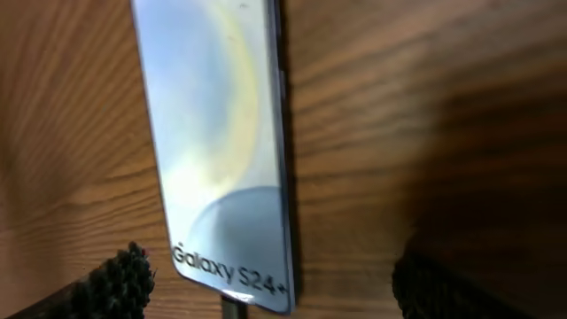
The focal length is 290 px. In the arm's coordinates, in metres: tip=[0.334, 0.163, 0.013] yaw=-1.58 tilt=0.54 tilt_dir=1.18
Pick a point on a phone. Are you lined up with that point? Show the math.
Phone: at (209, 39)
Going straight down, the gripper lands at: (309, 233)
Error right in the picture ≈ -0.041 m
Error up in the picture ≈ 0.075 m
Picture right, in the arm's axes = (cos(yaw), sin(yaw)) = (cos(-1.58), sin(-1.58)) = (-0.009, -1.000)
Picture up, in the arm's axes = (-sin(yaw), cos(yaw)) = (1.000, -0.009)
Move = error right · picture right + error up · picture up = -0.041 · (-0.009, -1.000) + 0.075 · (1.000, -0.009) = (0.075, 0.040) m
Goal = tip + move = (0.334, 0.163) + (0.075, 0.040) = (0.409, 0.203) m
Distance to move = √(0.075² + 0.040²) = 0.085 m
Lined up (within 0.02 m)? 0.085 ≥ 0.02, so no
